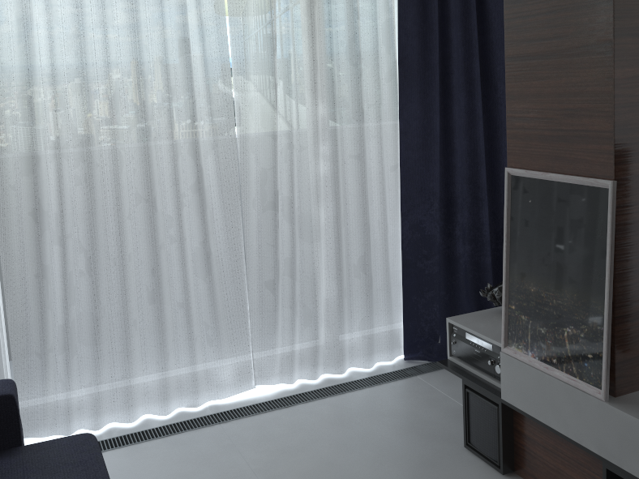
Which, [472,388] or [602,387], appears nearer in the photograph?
[602,387]

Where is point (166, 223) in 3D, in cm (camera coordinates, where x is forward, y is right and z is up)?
(341, -73, 8)

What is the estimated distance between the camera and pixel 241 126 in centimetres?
343

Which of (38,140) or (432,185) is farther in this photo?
(432,185)

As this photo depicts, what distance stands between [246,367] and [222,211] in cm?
81

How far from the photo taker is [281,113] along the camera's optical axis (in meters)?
3.55

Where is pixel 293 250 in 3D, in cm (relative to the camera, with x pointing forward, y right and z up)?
(366, -13, -6)

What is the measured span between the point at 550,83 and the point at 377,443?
5.54ft

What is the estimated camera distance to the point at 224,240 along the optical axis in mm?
3516

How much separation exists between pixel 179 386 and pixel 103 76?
60.5 inches

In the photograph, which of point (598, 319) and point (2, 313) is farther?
point (2, 313)

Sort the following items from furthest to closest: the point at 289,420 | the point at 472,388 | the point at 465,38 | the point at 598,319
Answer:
the point at 465,38 → the point at 289,420 → the point at 472,388 → the point at 598,319

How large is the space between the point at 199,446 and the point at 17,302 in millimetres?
1026

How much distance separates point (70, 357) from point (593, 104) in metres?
2.44

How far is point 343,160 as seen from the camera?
3.75 meters

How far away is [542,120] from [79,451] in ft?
6.58

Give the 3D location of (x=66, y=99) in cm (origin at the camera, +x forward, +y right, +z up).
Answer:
(312, -113, 62)

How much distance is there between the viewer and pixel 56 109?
120 inches

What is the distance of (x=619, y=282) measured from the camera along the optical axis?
2.31m

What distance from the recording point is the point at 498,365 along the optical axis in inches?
114

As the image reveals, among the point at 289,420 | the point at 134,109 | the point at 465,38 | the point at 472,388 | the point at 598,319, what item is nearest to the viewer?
the point at 598,319

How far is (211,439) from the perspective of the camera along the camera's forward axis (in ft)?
10.8

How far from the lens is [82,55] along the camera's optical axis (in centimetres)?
303
